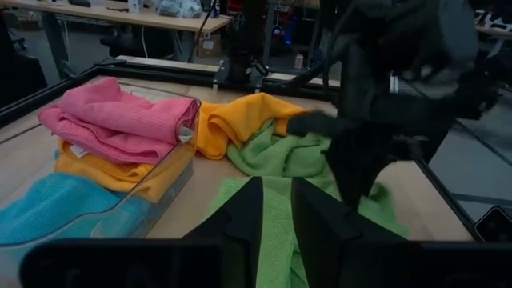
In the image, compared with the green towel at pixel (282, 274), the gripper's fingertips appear higher.
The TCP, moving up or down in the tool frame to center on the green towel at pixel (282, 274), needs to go 0.147 meters down.
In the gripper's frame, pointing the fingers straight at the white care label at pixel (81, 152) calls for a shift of 0.215 meters to the left and 0.053 meters down.
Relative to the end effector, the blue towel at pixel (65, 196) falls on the left.
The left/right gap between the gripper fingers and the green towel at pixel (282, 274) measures 0.013 meters to the right.
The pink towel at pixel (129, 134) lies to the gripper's left.
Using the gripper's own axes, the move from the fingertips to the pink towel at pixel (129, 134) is 0.161 meters to the left, 0.035 meters down and 0.191 meters forward.
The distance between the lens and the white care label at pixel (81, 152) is 0.297 meters.
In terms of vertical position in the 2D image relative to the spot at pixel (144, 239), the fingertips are further up.
